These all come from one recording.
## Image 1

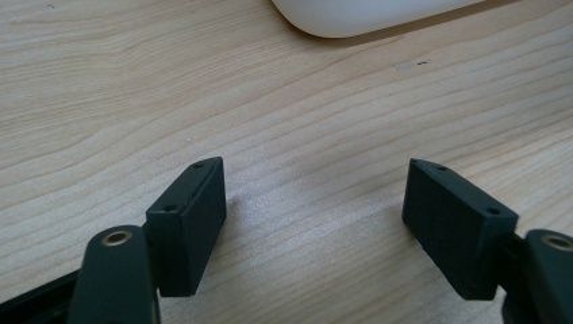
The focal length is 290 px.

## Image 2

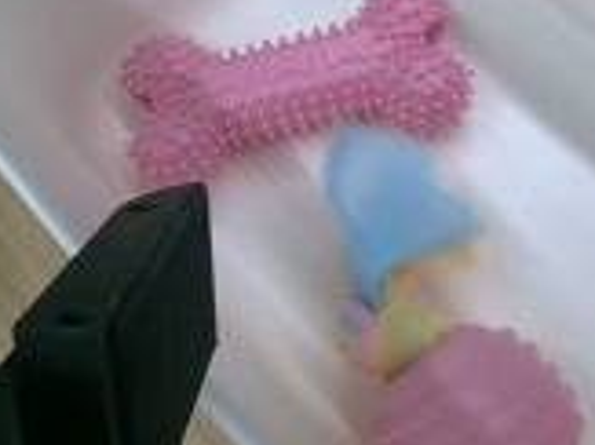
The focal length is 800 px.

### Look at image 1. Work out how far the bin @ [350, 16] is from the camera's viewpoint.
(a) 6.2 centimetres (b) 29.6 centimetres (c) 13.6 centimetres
(c) 13.6 centimetres

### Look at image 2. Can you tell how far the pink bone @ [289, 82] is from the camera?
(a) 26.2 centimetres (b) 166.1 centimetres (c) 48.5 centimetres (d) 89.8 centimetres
(a) 26.2 centimetres

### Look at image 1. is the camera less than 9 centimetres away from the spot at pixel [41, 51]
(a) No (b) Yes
(a) No

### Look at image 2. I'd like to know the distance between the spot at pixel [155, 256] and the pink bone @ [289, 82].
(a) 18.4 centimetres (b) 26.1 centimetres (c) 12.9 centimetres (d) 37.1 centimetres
(a) 18.4 centimetres

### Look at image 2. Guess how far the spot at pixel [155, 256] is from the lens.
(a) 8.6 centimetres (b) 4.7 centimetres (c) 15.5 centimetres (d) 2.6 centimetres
(a) 8.6 centimetres

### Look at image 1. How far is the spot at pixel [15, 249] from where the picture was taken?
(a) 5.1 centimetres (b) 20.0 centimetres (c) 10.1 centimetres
(c) 10.1 centimetres

